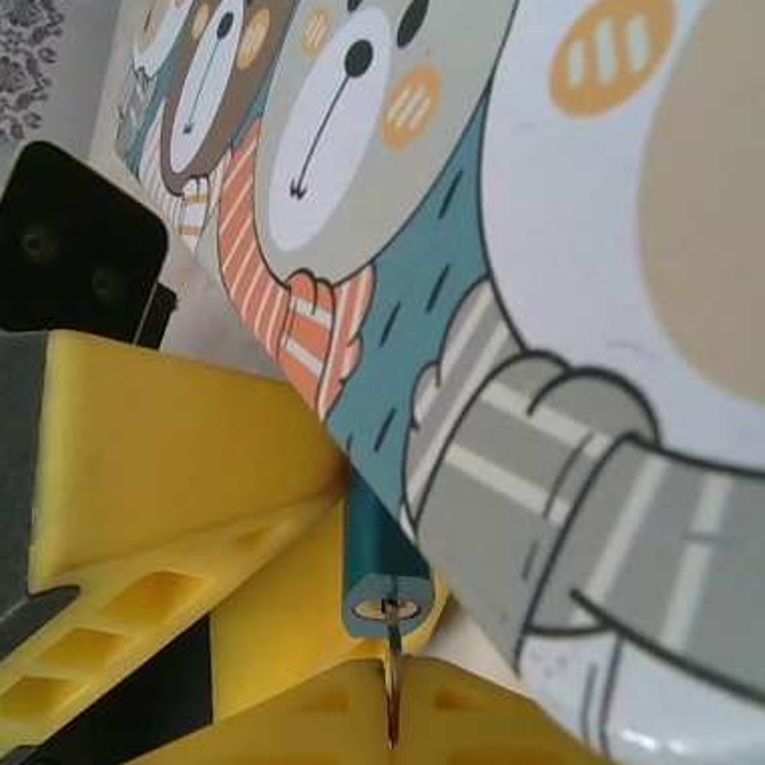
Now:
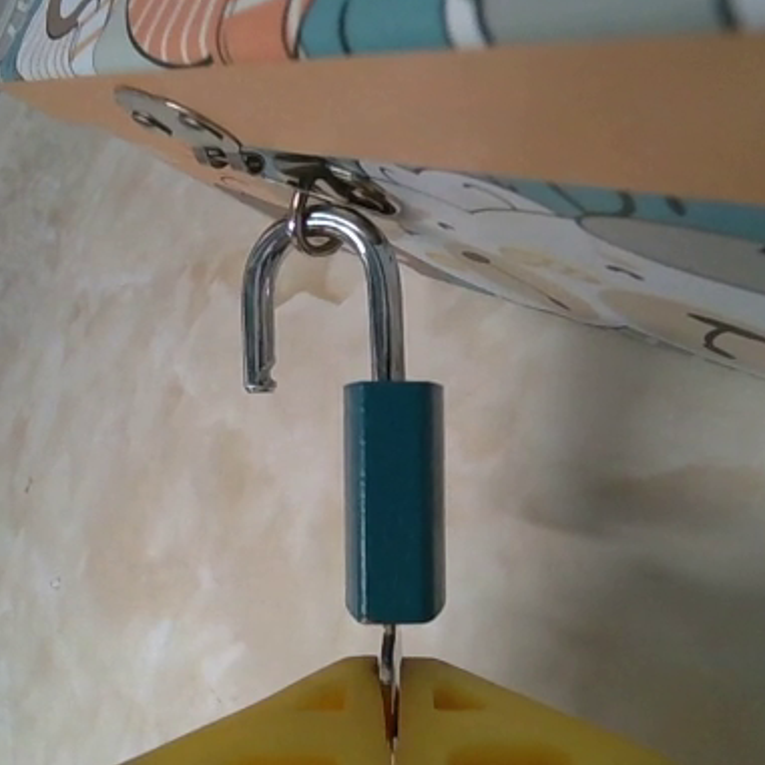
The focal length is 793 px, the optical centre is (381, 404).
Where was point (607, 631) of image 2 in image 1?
out of view
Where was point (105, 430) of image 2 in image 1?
hidden
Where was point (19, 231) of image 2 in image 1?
hidden
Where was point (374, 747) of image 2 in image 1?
on the gripper
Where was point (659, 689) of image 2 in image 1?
out of view
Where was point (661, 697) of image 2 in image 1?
out of view
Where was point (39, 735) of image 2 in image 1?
out of view
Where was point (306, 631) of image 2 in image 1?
out of view
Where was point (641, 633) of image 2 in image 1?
out of view
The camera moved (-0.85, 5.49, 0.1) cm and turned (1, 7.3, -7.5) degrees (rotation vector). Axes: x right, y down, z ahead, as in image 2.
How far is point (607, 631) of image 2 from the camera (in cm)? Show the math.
Match in image 1: out of view, so can't triangulate
Depth ~ 10.0 cm
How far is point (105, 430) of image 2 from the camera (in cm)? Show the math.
Match in image 1: hidden, so can't triangulate
Depth ~ 24.1 cm
